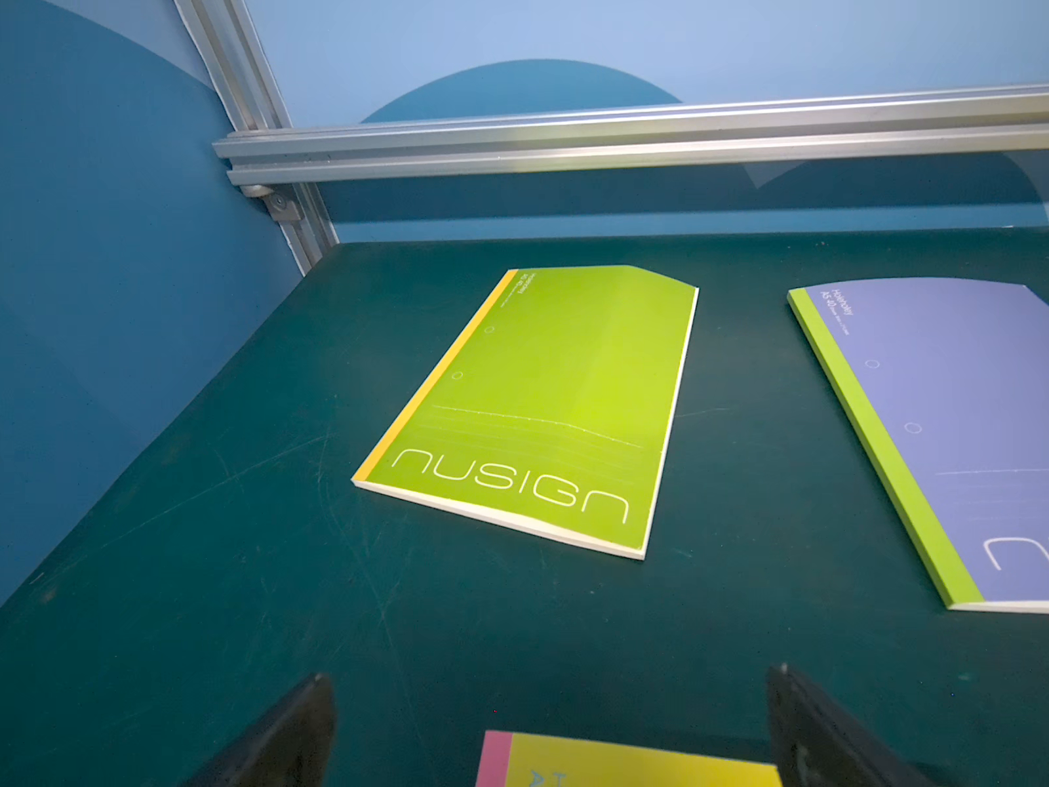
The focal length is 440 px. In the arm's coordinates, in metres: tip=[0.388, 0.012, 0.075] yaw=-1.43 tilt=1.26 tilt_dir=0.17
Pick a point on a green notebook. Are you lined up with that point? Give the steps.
Green notebook: pixel (528, 408)
Going straight down, the gripper lands at: (568, 743)
Gap right in the picture ≈ -0.019 m
Gap up in the picture ≈ 0.145 m
Picture right, in the arm's axes = (cos(yaw), sin(yaw)) = (cos(-1.43), sin(-1.43)) = (0.140, -0.990)
Picture up, in the arm's axes = (-sin(yaw), cos(yaw)) = (0.990, 0.140)
Move = gap right × picture right + gap up × picture up = -0.019 × (0.140, -0.990) + 0.145 × (0.990, 0.140) = (0.141, 0.039) m
New position = tip + move = (0.388, 0.012) + (0.141, 0.039) = (0.529, 0.051) m
Distance to move = √(0.141² + 0.039²) = 0.146 m
Lined up (within 0.02 m)? 0.146 ≥ 0.02, so no
